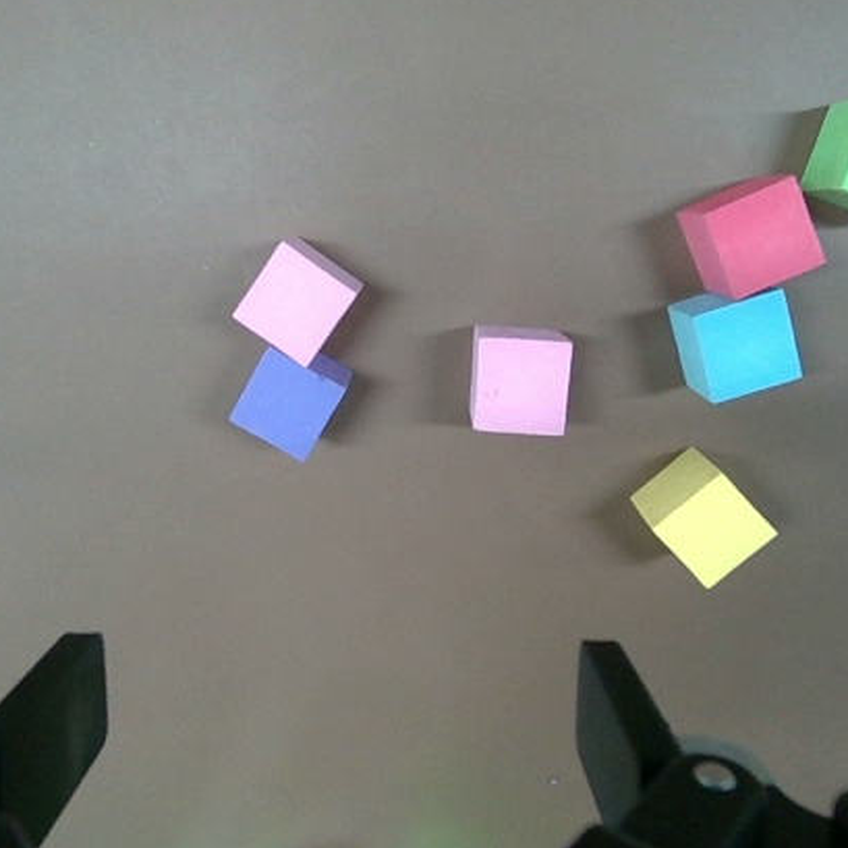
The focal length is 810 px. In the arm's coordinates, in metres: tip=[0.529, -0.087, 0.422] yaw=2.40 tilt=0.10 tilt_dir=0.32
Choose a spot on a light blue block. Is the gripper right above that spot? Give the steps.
Light blue block: pixel (735, 343)
Going straight down, the gripper lands at: (410, 358)
Offset right in the picture ~ 0.211 m
Offset up in the picture ~ 0.017 m
Picture right, in the arm's axes = (cos(yaw), sin(yaw)) = (cos(2.40), sin(2.40)) = (-0.737, 0.675)
Picture up, in the arm's axes = (-sin(yaw), cos(yaw)) = (-0.675, -0.737)
Move = offset right * picture right + offset up * picture up = 0.211 * (-0.737, 0.675) + 0.017 * (-0.675, -0.737) = (-0.167, 0.130) m
Goal = tip + move = (0.529, -0.087) + (-0.167, 0.130) = (0.362, 0.043) m
Length of the move = sqrt((-0.167)**2 + 0.130**2) = 0.212 m
Lined up (within 0.02 m)? 0.212 >= 0.02, so no
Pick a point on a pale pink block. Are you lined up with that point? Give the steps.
Pale pink block: pixel (523, 363)
Going straight down, the gripper lands at: (410, 358)
Offset right in the picture ~ 0.075 m
Offset up in the picture ~ 0.005 m
Picture right, in the arm's axes = (cos(yaw), sin(yaw)) = (cos(2.40), sin(2.40)) = (-0.737, 0.675)
Picture up, in the arm's axes = (-sin(yaw), cos(yaw)) = (-0.675, -0.737)
Move = offset right * picture right + offset up * picture up = 0.075 * (-0.737, 0.675) + 0.005 * (-0.675, -0.737) = (-0.059, 0.047) m
Goal = tip + move = (0.529, -0.087) + (-0.059, 0.047) = (0.470, -0.040) m
Length of the move = sqrt((-0.059)**2 + 0.047**2) = 0.075 m
Lined up (within 0.02 m)? 0.075 >= 0.02, so no
